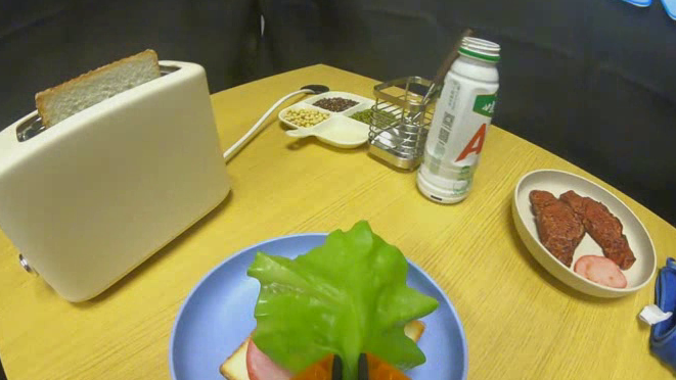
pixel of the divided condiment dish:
(x=326, y=121)
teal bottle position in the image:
Not in frame.
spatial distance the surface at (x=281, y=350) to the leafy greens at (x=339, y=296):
4.4 centimetres.
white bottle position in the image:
(x=458, y=123)
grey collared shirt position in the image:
Not visible.
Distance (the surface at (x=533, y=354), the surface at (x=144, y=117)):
37.3 centimetres.
